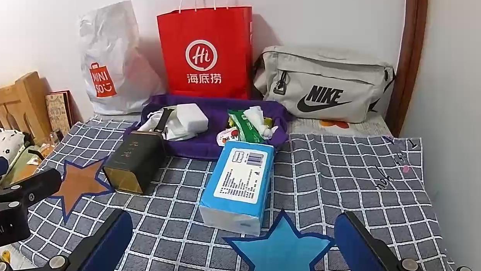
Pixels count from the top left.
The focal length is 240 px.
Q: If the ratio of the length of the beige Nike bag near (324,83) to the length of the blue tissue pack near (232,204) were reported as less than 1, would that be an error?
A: Yes.
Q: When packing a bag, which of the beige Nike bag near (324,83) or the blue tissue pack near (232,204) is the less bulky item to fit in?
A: The blue tissue pack.
